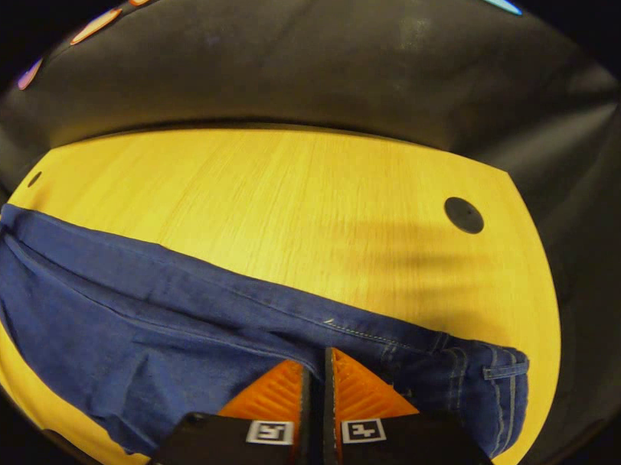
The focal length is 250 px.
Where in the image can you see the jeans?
[135,330]

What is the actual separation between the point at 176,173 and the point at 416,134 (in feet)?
1.130

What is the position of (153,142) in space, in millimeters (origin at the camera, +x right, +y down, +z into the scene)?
(-250, -168, 313)

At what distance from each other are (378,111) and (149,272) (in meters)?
0.340

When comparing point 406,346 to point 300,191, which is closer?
point 406,346

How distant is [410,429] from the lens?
0.051 m

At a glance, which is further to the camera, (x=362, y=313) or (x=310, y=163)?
(x=310, y=163)

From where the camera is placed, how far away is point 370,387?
90 millimetres

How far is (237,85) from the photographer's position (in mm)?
250

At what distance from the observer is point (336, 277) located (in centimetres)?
21.3

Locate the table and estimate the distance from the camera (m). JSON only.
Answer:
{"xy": [288, 192], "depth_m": 0.273}

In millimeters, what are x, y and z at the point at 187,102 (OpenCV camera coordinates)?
(-174, -213, 275)

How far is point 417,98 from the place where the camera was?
24.7 cm

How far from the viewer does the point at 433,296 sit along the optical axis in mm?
209

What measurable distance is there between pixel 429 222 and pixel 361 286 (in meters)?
0.132

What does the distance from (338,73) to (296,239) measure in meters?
0.219

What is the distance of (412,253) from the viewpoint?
0.238 m

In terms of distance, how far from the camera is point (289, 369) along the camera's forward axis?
4.42 inches
